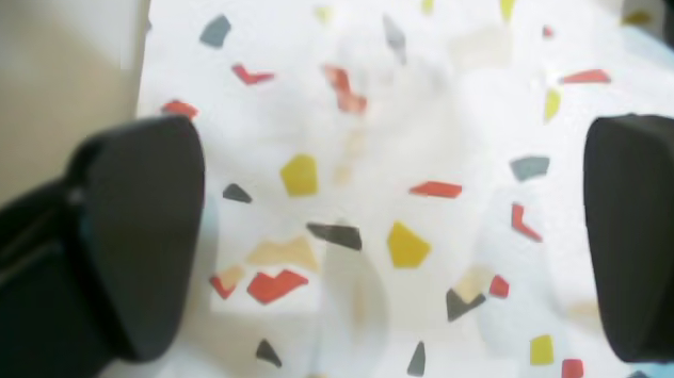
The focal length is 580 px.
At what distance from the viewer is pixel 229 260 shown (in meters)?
0.17

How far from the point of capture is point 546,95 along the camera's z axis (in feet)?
0.50

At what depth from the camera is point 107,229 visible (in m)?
0.08

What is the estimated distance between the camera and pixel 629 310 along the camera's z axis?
7.8 cm

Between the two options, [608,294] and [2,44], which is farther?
[2,44]

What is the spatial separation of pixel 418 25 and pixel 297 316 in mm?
91

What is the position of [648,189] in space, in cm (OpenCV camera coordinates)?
(4.2, 0.0, 7.3)

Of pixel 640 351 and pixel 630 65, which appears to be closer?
pixel 640 351

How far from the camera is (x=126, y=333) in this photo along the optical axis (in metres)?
0.09

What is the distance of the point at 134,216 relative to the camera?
0.286 feet

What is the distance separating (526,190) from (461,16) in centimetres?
5.3

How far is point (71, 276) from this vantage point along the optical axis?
0.08m

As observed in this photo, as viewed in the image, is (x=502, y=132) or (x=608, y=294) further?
(x=502, y=132)

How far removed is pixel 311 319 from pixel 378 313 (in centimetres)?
1.9

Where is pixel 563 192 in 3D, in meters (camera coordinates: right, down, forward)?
(0.061, 0.001, 0.150)

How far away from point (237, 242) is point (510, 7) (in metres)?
0.10

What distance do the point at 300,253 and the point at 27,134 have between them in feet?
0.33

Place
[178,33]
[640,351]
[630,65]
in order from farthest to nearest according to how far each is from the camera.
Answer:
[178,33] > [630,65] > [640,351]

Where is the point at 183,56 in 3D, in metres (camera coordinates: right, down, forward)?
(-0.045, -0.040, 0.179)

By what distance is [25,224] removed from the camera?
0.246 ft

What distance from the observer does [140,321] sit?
8.8 cm

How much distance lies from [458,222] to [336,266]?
0.04 m

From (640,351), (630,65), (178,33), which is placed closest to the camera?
(640,351)
